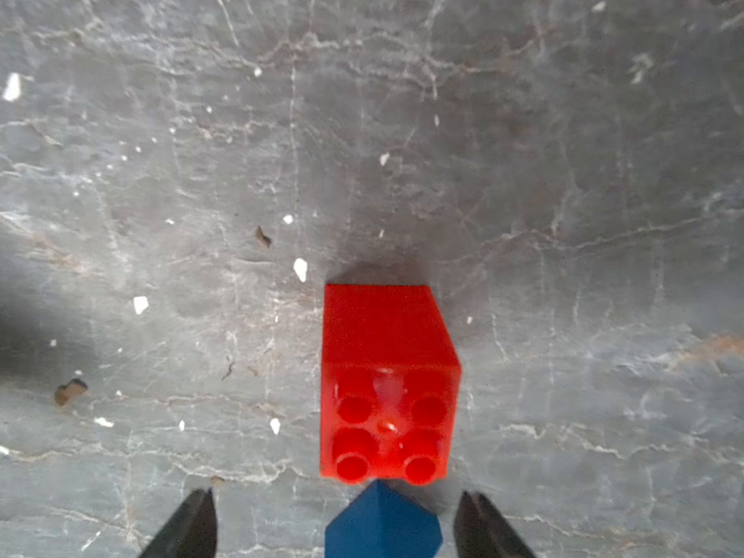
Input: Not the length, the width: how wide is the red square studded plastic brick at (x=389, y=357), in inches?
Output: 1.2 in
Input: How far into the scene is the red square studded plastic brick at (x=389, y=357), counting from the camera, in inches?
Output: 4.0 in
